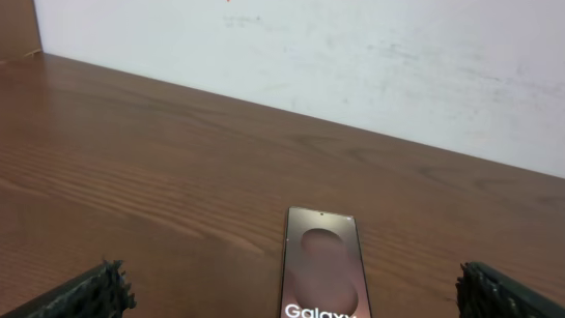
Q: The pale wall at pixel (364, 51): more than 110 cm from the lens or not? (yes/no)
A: No.
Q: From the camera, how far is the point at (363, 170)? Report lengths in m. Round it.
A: It's about 0.49 m away.
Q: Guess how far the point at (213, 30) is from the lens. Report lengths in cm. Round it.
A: Roughly 57 cm.
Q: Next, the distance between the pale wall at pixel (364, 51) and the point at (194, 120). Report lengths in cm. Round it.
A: Looks like 30 cm.
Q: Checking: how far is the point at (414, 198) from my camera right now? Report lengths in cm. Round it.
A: Maybe 45 cm.
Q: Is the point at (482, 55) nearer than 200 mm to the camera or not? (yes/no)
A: No.
